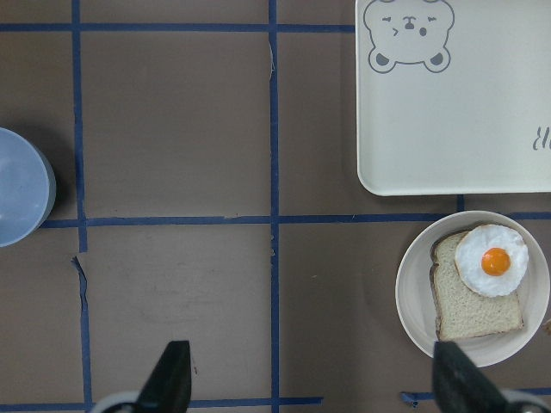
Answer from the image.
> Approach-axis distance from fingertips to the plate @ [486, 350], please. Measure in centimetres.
Only counting the approach direction, the plate @ [486, 350] is forward of the fingertip plane by 33 cm.
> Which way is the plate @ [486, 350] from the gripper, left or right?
The plate @ [486, 350] is positioned to the gripper's right.
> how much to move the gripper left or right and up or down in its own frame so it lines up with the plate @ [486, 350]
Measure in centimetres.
In the gripper's frame, pointing the fingers straight at the plate @ [486, 350] calls for a shift of 25 cm to the right and 16 cm down.
